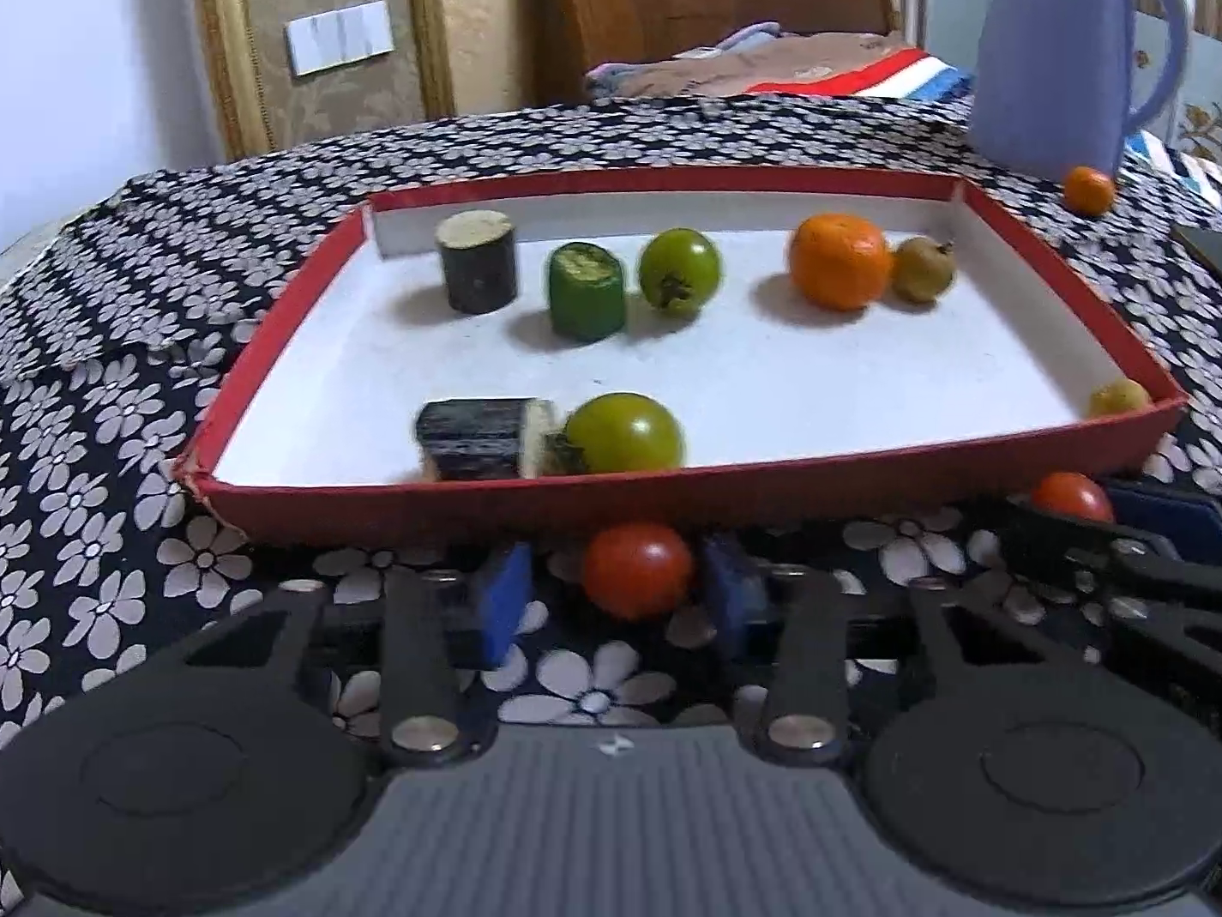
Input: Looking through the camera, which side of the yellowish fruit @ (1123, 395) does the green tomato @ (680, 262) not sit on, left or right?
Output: right
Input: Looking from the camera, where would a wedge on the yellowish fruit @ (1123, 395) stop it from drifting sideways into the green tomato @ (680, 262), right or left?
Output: left
